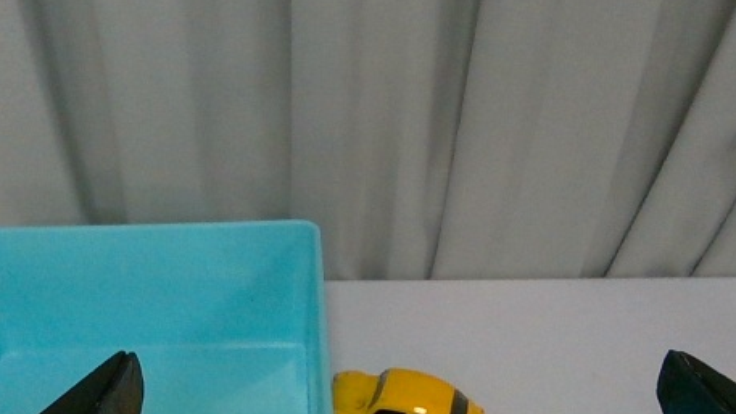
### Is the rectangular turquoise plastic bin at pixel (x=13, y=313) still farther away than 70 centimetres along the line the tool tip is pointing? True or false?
False

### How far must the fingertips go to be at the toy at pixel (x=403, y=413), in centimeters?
Roughly 29.3 centimetres

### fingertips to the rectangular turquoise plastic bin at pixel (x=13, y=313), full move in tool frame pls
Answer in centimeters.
Left: 23.1 centimetres, down: 20.9 centimetres and forward: 27.8 centimetres

